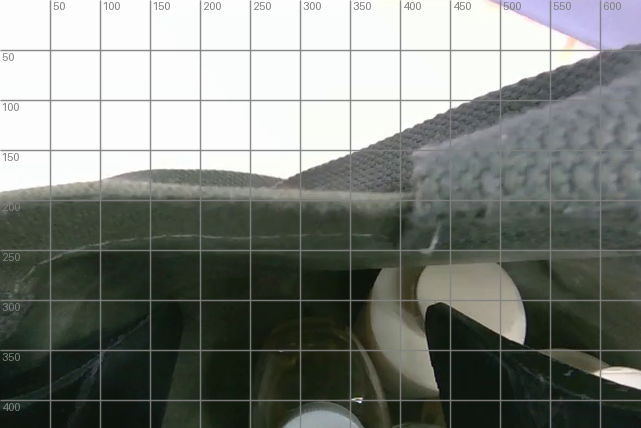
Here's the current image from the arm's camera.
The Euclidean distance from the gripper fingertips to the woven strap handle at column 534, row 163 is 9.6 cm.
